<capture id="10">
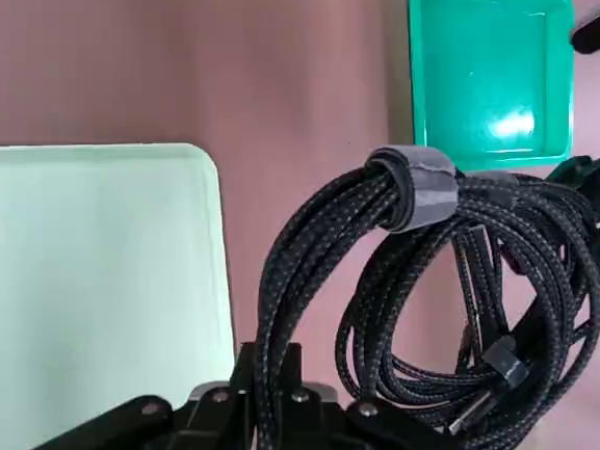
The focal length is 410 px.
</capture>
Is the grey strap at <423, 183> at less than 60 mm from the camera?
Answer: No
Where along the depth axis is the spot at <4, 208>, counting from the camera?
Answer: 333 mm
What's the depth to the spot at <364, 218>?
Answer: 129 mm
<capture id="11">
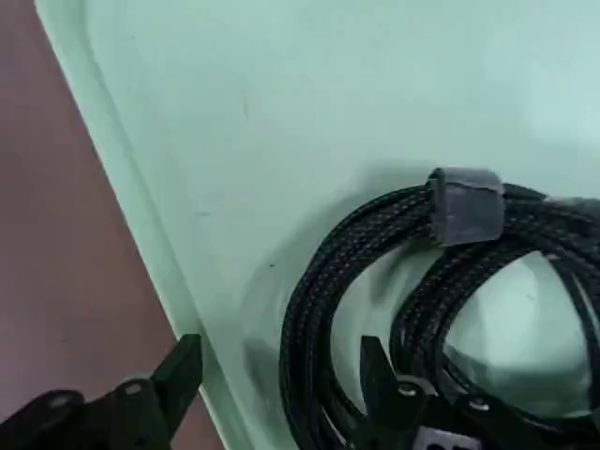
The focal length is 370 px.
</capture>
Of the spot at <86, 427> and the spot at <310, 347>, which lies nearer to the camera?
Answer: The spot at <86, 427>
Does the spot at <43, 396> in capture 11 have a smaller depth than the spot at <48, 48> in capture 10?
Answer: Yes
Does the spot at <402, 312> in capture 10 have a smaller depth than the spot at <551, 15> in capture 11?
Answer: No
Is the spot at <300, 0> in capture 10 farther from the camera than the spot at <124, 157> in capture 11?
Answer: Yes
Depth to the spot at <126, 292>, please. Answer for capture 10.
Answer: 378 mm
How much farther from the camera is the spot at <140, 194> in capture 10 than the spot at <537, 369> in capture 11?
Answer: 215 mm
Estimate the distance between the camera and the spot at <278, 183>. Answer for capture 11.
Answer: 155 mm
